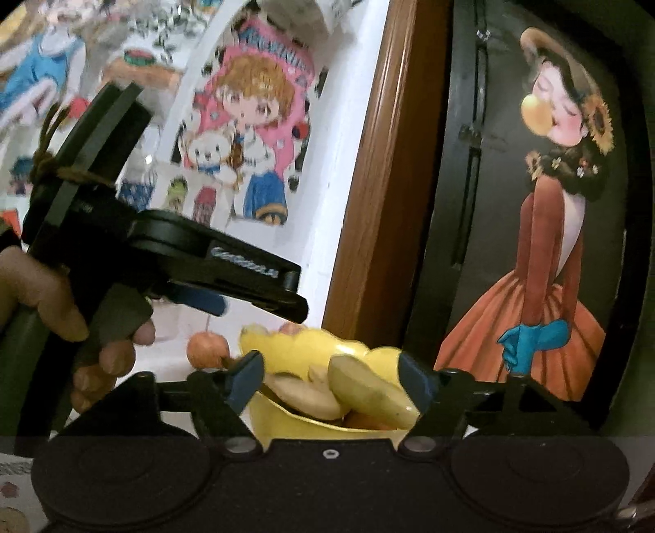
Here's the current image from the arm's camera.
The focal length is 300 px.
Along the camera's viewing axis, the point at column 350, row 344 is 40.3 cm out.
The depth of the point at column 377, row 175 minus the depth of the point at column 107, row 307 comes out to 44.4 cm.
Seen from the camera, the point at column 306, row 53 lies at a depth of 48.1 cm.
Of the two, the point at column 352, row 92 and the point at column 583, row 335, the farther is the point at column 583, row 335.
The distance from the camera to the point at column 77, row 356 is 10.2 cm.
